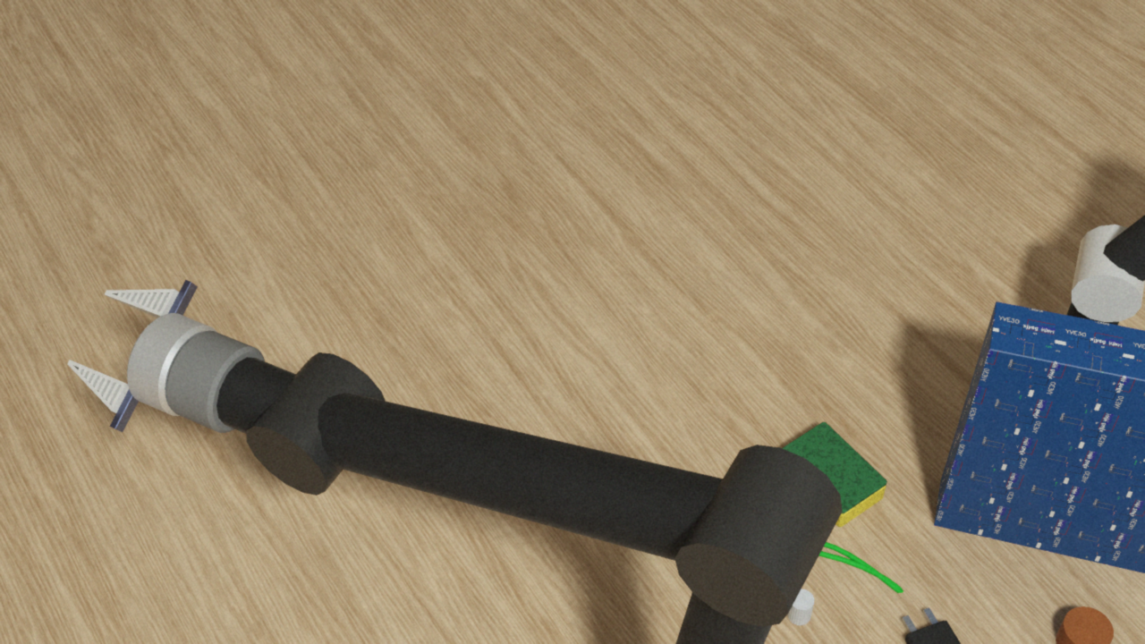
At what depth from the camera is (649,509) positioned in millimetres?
843

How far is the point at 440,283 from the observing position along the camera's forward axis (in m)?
1.628

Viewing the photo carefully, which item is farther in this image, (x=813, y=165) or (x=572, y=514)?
(x=813, y=165)

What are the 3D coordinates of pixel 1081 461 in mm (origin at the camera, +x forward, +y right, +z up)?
(1275, 450, -124)

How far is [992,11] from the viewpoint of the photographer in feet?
6.317

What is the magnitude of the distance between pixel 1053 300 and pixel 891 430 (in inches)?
10.52

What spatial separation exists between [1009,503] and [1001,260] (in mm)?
380

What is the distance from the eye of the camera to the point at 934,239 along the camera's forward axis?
65.25 inches

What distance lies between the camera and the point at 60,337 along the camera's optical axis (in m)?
1.587

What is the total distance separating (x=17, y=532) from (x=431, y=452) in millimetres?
672

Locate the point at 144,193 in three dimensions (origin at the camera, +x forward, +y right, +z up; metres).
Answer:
(1.731, -0.513, 0.154)

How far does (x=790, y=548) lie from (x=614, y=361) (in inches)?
30.06

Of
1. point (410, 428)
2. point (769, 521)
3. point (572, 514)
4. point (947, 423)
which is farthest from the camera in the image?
point (947, 423)

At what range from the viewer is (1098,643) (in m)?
1.290

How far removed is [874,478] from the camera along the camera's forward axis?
1.409 m

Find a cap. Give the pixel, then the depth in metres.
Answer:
(801, 608), 1.321 metres

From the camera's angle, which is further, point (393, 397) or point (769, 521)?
point (393, 397)

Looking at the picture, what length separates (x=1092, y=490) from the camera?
4.264ft
